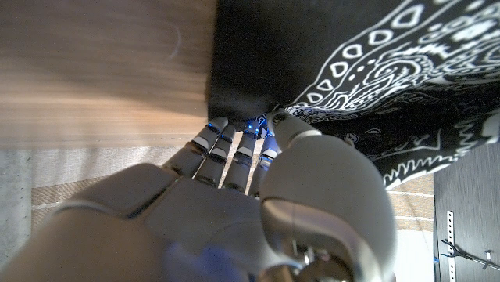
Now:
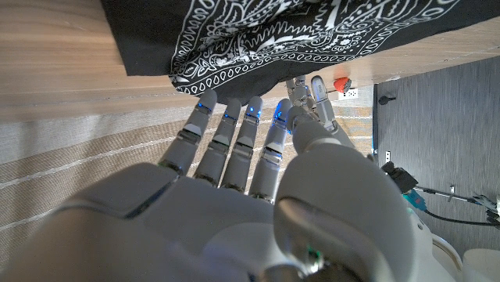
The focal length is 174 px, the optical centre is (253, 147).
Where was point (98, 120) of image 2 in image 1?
[146, 151]
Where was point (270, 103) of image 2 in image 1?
hidden
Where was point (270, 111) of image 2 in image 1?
hidden
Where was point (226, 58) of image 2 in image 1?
hidden
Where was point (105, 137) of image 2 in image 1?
hidden
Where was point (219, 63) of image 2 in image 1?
hidden
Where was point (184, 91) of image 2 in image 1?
hidden
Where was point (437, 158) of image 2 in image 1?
out of view
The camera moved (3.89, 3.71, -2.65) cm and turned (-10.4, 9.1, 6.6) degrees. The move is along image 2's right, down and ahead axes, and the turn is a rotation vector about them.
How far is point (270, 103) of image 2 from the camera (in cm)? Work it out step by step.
Match in image 1: hidden, so can't triangulate
Estimated depth ≈ 76.2 cm
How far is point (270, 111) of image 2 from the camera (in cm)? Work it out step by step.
Match in image 1: hidden, so can't triangulate
Estimated depth ≈ 76.3 cm
